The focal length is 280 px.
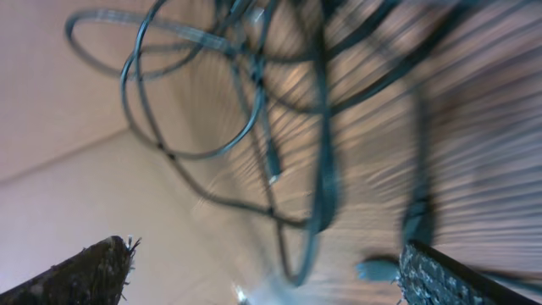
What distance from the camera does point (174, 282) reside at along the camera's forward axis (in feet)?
3.136

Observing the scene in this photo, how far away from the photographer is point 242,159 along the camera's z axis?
11.78 inches

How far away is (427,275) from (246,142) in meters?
0.205

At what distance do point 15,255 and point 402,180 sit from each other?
112.3 cm

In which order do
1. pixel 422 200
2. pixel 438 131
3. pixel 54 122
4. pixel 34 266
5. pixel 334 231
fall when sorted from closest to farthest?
pixel 438 131, pixel 422 200, pixel 334 231, pixel 54 122, pixel 34 266

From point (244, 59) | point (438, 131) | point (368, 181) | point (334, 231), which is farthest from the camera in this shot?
point (334, 231)

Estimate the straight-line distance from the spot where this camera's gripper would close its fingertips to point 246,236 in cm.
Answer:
39.3

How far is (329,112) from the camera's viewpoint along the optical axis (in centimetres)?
15.5

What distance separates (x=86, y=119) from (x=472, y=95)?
0.927 m

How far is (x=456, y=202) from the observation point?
12.0cm

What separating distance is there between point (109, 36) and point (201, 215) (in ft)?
1.598

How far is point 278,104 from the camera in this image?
192 mm

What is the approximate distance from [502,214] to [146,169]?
106.4 centimetres

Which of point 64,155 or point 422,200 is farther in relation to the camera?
point 64,155

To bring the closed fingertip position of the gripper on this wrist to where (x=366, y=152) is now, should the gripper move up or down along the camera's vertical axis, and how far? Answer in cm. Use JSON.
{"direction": "up", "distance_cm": 3.4}

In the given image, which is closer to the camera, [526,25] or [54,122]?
[526,25]

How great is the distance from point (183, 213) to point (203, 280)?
25.2 centimetres

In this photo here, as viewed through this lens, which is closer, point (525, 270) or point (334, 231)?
point (525, 270)

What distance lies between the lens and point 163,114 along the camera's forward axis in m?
0.498

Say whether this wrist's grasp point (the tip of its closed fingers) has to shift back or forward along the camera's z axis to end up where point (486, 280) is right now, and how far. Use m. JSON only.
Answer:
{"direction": "back", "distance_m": 0.030}

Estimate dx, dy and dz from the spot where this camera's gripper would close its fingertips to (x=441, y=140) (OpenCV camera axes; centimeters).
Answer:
(7.1, -3.9, 1.6)

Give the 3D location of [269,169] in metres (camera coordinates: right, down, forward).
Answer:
(0.001, 0.016, 0.255)

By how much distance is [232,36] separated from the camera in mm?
192

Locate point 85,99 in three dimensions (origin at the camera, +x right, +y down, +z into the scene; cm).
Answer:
(-47.8, -13.6, 71.2)

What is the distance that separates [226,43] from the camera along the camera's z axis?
7.98 inches

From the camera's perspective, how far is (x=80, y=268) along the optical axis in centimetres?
6.9

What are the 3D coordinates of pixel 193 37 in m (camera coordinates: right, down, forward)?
(-0.066, -0.100, 0.241)
